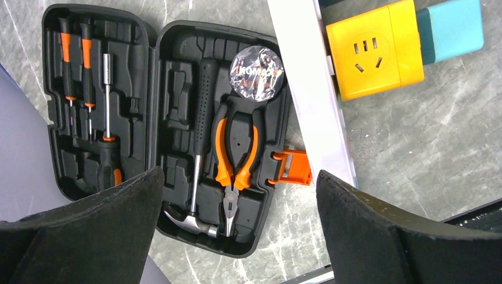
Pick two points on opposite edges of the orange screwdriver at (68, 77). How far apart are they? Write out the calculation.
Real size ≈ 12.6 cm
Opposite edges: (65, 18), (72, 125)
Apparent size = √((72 − 65)² + (125 − 18)²) = 107 px
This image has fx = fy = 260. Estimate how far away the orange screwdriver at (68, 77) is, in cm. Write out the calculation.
Distance = focal length × real size / apparent size = 260 × 12.6 / 107 = 30.6 cm
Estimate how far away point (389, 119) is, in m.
0.249
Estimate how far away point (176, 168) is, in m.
0.303
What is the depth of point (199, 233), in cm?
32.2
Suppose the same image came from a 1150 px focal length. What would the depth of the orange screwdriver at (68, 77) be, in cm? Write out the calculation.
Distance = focal length × real size / apparent size = 1150 × 12.6 / 107 = 135.4 cm
